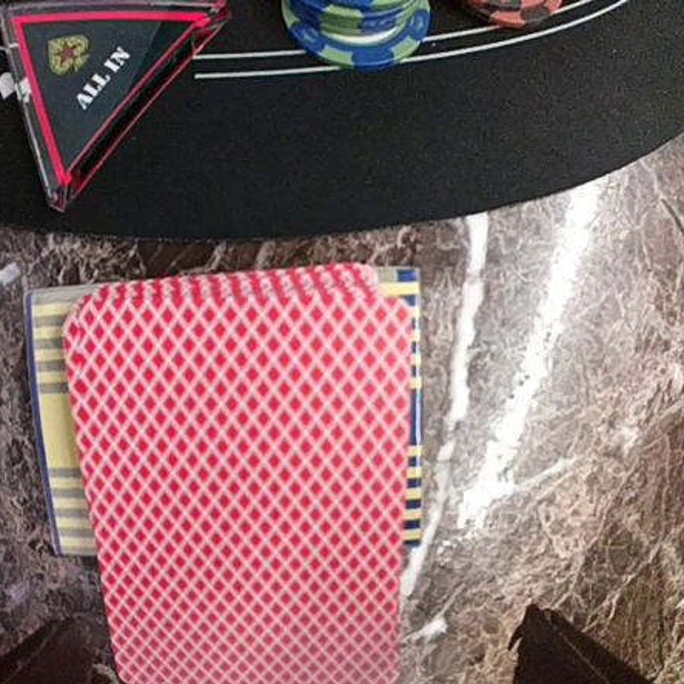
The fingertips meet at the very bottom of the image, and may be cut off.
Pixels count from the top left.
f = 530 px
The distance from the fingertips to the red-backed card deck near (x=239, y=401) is 2.0 inches.
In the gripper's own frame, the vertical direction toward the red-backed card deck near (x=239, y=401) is up.
